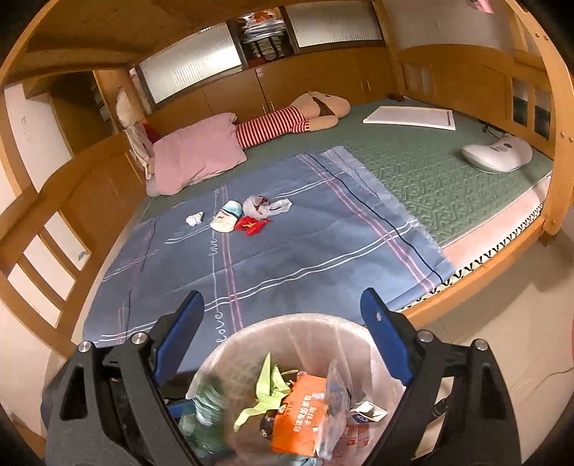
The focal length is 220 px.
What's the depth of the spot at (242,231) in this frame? 0.584 meters.
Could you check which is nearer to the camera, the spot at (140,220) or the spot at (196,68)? The spot at (140,220).
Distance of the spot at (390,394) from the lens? 0.188 meters.
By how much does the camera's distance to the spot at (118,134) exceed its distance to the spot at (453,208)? 0.488 meters.
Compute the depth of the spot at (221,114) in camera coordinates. 1.144 meters.
